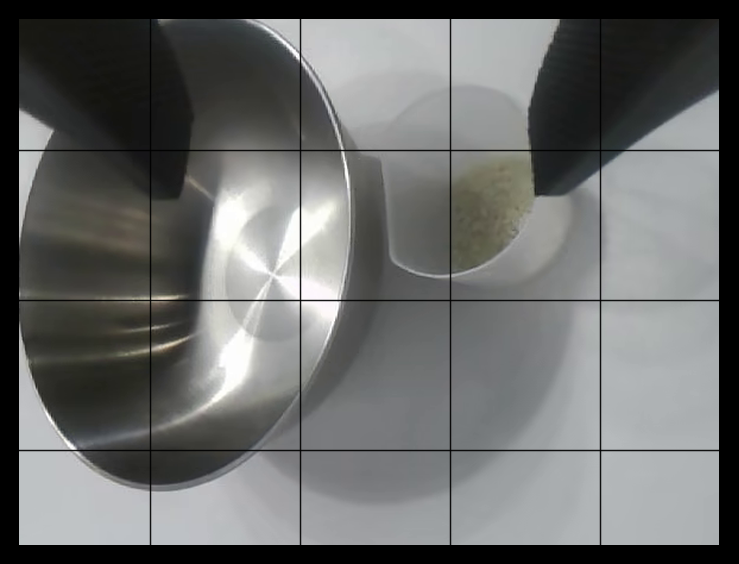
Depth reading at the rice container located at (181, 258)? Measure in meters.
0.370 m
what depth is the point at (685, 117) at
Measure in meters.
0.272 m
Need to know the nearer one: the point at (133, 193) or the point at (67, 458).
The point at (133, 193)
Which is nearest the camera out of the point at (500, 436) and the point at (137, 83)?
The point at (137, 83)
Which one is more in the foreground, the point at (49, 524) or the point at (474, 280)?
The point at (474, 280)
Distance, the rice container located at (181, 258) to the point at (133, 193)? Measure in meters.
0.047 m
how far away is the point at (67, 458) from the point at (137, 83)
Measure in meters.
0.412 m
